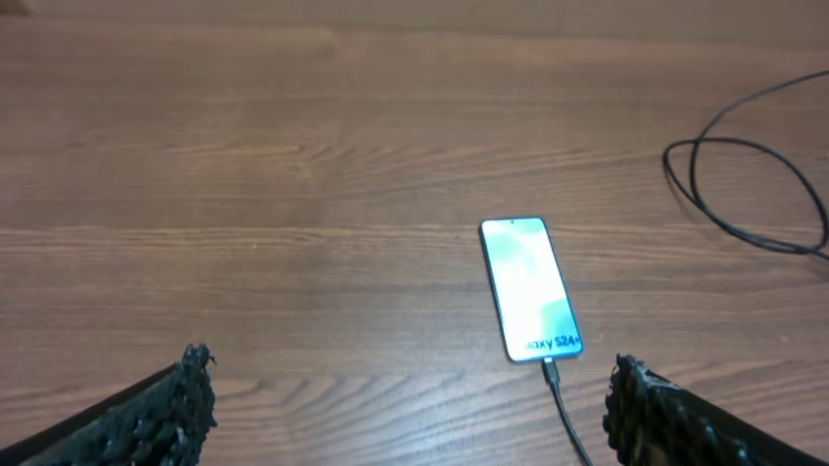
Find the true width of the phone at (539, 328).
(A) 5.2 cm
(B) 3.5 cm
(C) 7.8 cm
(C)
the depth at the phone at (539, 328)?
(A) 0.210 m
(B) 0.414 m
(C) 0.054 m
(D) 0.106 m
(B)
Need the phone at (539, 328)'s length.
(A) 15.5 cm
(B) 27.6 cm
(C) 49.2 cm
(A)
